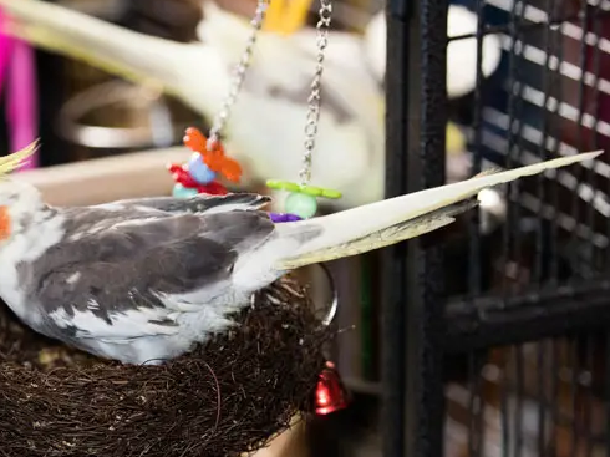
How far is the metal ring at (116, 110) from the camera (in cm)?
179.9
